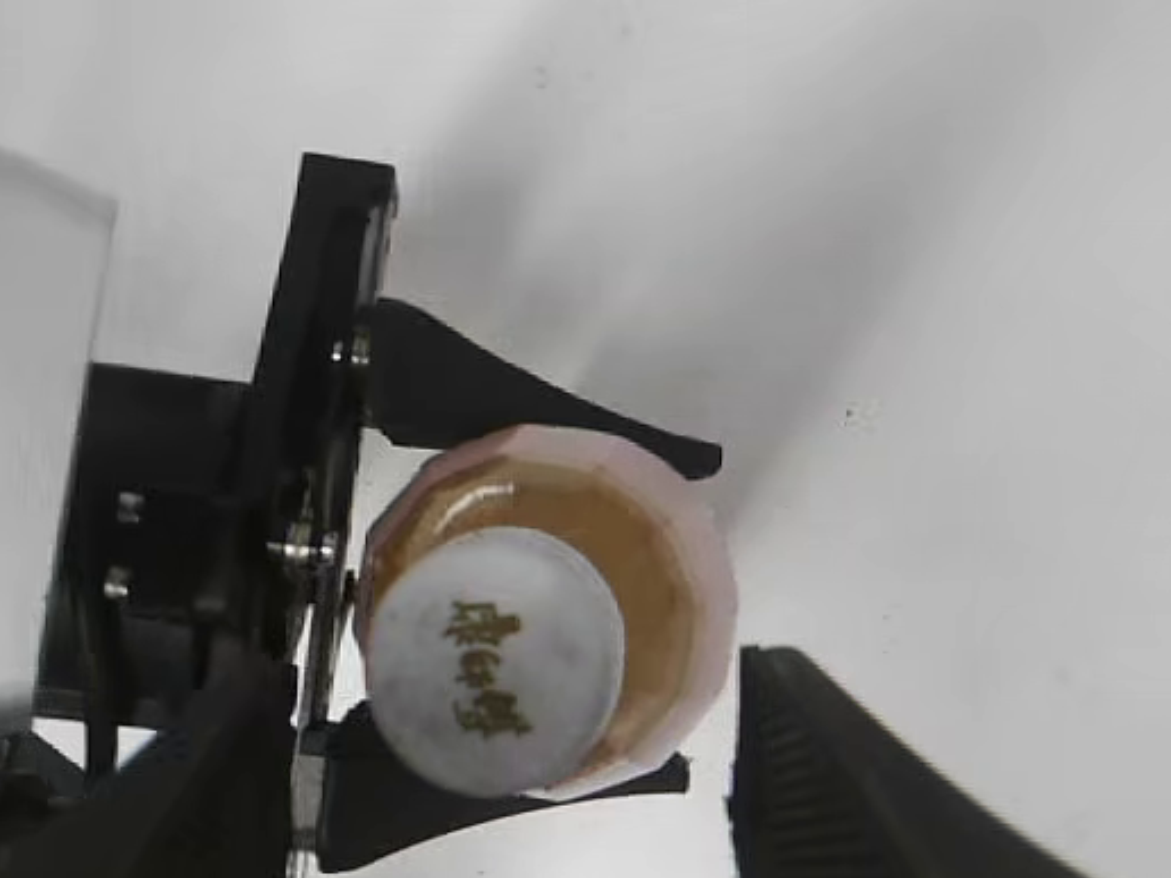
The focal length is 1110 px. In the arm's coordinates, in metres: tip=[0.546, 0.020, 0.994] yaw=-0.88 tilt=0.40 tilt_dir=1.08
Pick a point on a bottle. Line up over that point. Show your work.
Bottle: pixel (548, 611)
Where the gripper would land: (514, 736)
Error right in the image ≈ 0.004 m
Error up in the image ≈ 0.015 m
Image right, in the arm's axes = (cos(yaw), sin(yaw)) = (cos(-0.88), sin(-0.88)) = (0.637, -0.771)
Image up, in the arm's axes = (-sin(yaw), cos(yaw)) = (0.771, 0.637)
Move = error right × image right + error up × image up = 0.004 × (0.637, -0.771) + 0.015 × (0.771, 0.637) = (0.014, 0.006) m
Target = tip + move = (0.546, 0.020) + (0.014, 0.006) = (0.560, 0.026) m
Length of the move = √(0.014² + 0.006²) = 0.015 m
Lined up to begin with (within 0.02 m)? 0.015 < 0.02, so yes
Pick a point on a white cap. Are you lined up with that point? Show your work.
White cap: pixel (498, 640)
Where the gripper would land: (514, 736)
Error right in the image ≈ -0.001 m
Error up in the image ≈ 0.011 m
Image right, in the arm's axes = (cos(yaw), sin(yaw)) = (cos(-0.88), sin(-0.88)) = (0.637, -0.771)
Image up, in the arm's axes = (-sin(yaw), cos(yaw)) = (0.771, 0.637)
Move = error right × image right + error up × image up = -0.001 × (0.637, -0.771) + 0.011 × (0.771, 0.637) = (0.008, 0.008) m
Target = tip + move = (0.546, 0.020) + (0.008, 0.008) = (0.554, 0.028) m
Length of the move = √(0.008² + 0.008²) = 0.011 m
Lined up (within 0.02 m)? 0.011 < 0.02, so yes
